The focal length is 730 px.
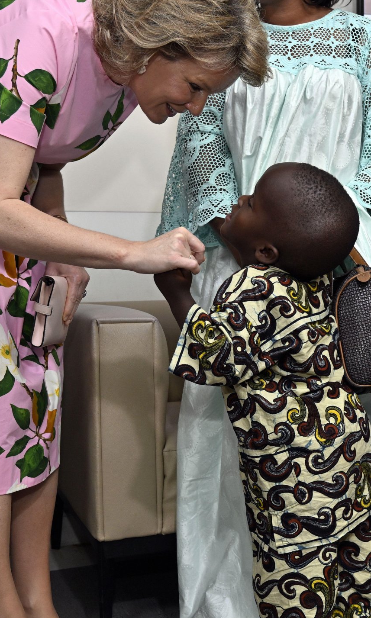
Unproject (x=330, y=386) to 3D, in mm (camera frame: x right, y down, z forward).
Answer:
(260, 139, 1310)

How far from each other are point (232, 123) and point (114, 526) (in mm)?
927

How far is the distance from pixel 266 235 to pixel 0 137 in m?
0.47

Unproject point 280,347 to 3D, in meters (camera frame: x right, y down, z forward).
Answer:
(0.16, 0.07, 1.25)

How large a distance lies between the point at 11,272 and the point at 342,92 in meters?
0.79

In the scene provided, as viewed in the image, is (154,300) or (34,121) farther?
(154,300)

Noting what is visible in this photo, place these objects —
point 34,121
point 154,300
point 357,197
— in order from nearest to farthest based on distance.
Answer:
point 34,121 → point 357,197 → point 154,300

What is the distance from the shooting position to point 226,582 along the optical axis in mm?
1600

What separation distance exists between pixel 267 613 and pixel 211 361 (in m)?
0.48

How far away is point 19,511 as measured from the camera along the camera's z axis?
4.72ft

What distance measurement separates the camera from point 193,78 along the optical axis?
1200 millimetres

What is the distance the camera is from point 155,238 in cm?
117

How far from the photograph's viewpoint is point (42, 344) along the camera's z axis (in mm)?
1391

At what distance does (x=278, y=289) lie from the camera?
4.11ft

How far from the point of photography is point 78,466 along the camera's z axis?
1725mm

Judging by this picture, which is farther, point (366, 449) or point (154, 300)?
point (154, 300)

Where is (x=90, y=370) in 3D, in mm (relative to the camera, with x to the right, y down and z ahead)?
(-208, 134, 1607)

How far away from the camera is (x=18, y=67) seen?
115 centimetres

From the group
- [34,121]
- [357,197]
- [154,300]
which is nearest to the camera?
[34,121]

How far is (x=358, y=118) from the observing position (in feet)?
5.22

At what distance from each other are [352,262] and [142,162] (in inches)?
51.5

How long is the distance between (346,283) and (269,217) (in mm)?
207
